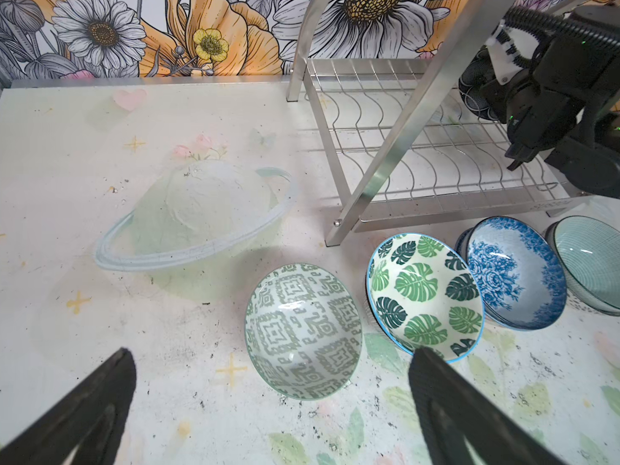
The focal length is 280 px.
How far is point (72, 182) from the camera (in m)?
0.388
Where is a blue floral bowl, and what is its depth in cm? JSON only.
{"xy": [514, 264], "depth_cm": 36.3}
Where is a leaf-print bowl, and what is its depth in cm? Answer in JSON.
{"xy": [421, 286], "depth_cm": 34.2}
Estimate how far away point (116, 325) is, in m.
0.313
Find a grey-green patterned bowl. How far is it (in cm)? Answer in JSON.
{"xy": [303, 320], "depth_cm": 32.9}
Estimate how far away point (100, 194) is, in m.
0.384
